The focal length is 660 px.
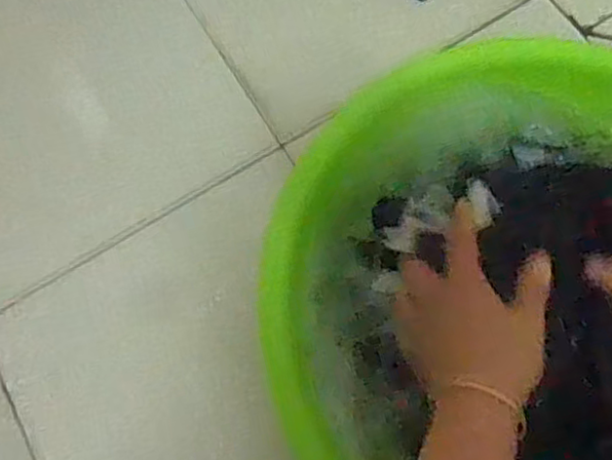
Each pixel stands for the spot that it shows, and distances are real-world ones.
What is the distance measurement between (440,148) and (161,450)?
321 mm

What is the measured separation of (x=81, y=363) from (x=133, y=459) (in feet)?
0.284

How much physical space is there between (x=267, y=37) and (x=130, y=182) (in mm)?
190

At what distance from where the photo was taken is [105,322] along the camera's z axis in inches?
22.16

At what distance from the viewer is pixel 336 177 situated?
46.9 centimetres

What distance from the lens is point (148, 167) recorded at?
616 mm

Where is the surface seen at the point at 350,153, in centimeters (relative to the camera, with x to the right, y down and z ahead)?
(3.2, -5.6, 47.3)

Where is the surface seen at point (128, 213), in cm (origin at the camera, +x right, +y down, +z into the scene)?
(-16.3, -1.7, 60.6)

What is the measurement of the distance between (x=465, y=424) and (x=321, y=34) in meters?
0.401

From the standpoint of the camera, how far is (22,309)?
1.857 ft

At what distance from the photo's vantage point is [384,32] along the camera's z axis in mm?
617

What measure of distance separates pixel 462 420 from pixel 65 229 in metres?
0.400

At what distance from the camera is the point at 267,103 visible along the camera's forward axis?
60.6 cm

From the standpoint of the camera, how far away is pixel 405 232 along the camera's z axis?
0.443 meters

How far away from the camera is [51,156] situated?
24.22 inches

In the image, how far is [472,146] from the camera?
0.495 m

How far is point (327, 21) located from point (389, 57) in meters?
0.073

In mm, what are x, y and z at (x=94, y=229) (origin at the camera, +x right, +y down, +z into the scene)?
(-193, -2, 606)
